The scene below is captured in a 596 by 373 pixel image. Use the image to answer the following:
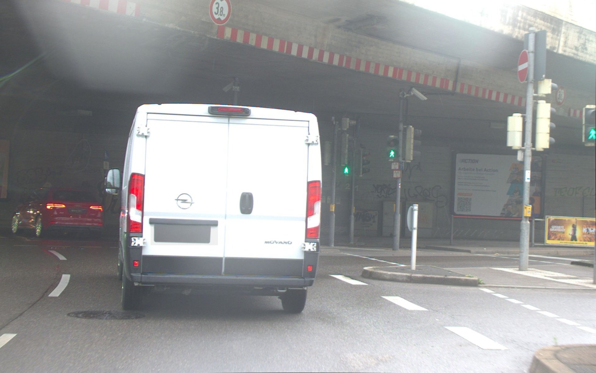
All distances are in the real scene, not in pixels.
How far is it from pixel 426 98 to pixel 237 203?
19.5 meters

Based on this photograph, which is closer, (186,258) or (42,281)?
(186,258)

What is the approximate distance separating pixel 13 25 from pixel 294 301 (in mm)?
11913

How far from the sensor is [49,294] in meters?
12.8

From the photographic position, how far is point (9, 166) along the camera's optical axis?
46.6 metres

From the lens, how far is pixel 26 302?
12.0 meters

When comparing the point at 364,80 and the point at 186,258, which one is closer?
the point at 186,258

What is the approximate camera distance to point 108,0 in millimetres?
18463

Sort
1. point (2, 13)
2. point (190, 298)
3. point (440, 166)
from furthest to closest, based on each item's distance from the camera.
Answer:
point (440, 166) > point (2, 13) > point (190, 298)

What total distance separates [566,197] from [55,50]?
85.5 feet

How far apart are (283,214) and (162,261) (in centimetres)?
128

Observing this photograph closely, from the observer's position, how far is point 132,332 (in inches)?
400

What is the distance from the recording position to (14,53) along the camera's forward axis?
83.3 feet

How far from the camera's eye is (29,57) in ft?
85.4

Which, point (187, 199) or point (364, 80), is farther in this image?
point (364, 80)

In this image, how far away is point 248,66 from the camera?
2493 cm

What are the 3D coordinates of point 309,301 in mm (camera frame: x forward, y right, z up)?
(10876, 142, -1201)

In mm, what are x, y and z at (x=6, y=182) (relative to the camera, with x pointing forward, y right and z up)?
(46551, -12688, -5)

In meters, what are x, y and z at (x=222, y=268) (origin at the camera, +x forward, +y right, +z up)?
(10.54, -0.73, -0.84)

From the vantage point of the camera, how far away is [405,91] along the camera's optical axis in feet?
91.9

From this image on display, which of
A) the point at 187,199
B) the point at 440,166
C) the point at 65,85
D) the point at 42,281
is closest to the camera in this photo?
the point at 187,199

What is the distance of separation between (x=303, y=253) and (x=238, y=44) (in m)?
11.0

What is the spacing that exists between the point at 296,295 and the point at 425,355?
5.77 ft
